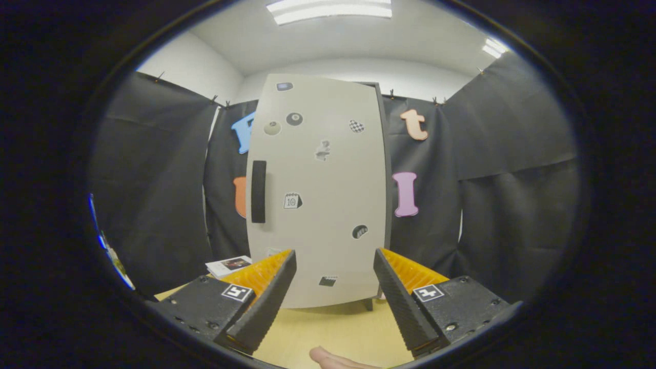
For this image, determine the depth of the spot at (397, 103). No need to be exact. 102 centimeters.
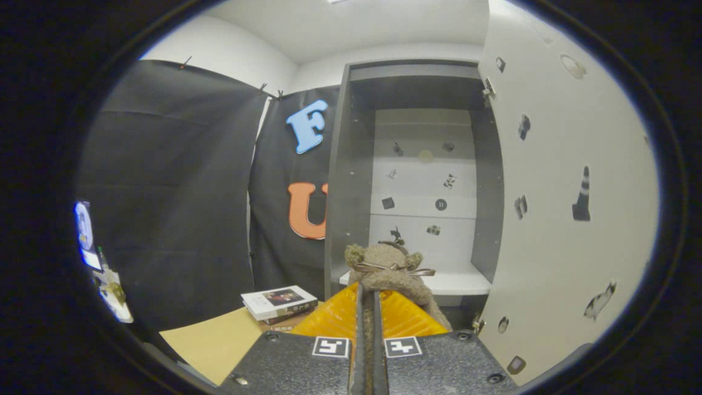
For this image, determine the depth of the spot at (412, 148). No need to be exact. 65 centimeters.
